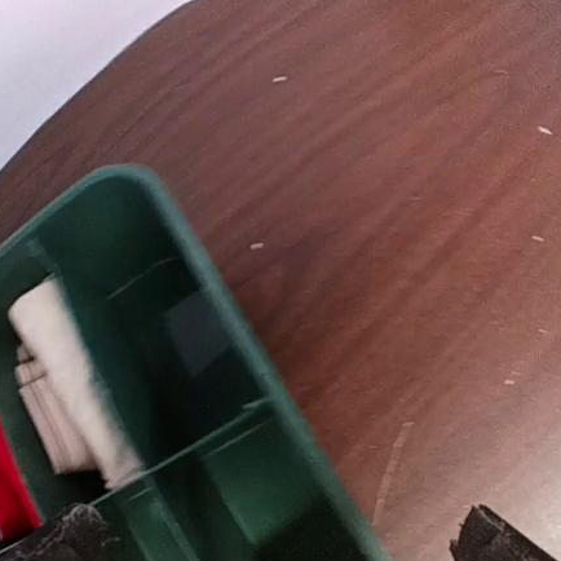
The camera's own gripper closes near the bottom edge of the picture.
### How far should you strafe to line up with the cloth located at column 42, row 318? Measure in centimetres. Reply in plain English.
11.0cm to the left or so.

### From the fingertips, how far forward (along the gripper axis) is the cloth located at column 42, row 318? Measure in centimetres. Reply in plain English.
10.3cm forward.

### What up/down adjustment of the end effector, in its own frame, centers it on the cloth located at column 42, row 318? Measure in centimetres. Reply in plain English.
Nudge it 0.8cm up.

